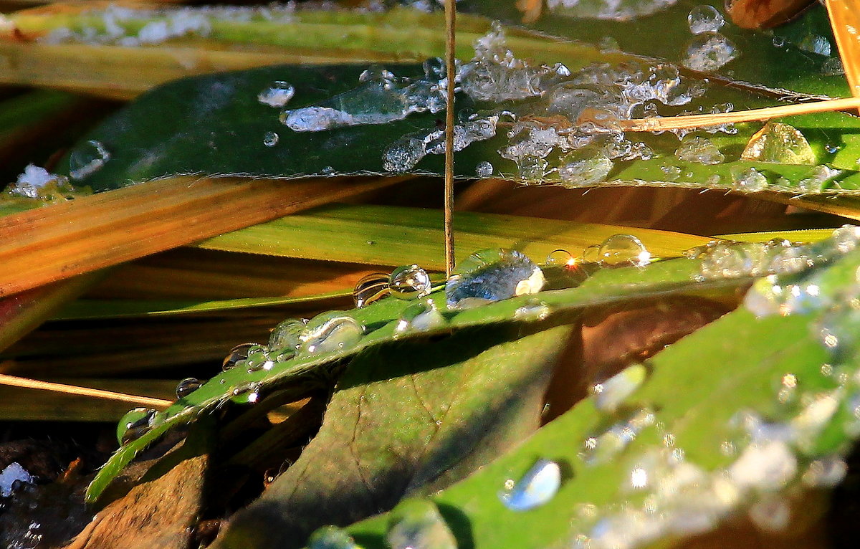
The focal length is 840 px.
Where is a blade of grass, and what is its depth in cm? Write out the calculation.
Position in the image: (424, 236)
Edges: (201, 243), (706, 239)
Span in pixels = sqrt((706 - 201)^2 + (243 - 239)^2) = 505 px
True span: about 3.2 cm
Depth = focal length * true span / span in pixels = 840 * 3.2 / 505 = 5.3 cm
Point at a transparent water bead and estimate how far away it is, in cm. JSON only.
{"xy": [491, 278], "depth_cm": 4.3}
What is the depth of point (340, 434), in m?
0.04
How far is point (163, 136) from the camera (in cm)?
5.5
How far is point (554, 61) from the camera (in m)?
0.06
